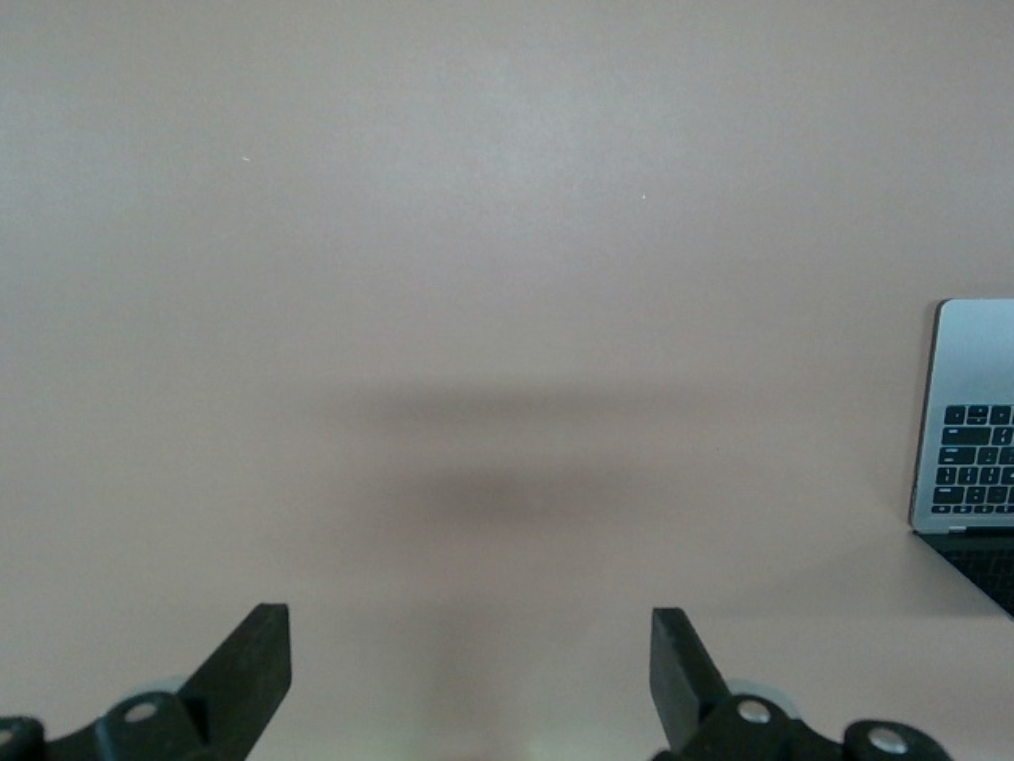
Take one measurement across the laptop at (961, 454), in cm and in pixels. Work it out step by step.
Real span ~ 22.5 cm
Edge pixels: (961, 300), (961, 571)
Apparent span = 571 - 300 = 271 px
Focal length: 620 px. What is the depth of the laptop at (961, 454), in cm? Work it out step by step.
Distance from the camera = focal length * real span / apparent span = 620 * 22.5 / 271 = 51.5 cm
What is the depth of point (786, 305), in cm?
51.9
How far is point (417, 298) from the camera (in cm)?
52.6
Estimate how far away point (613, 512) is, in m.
0.56
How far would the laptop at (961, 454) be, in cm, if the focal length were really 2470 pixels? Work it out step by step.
Distance from the camera = focal length * real span / apparent span = 2470 * 22.5 / 271 = 205.1 cm
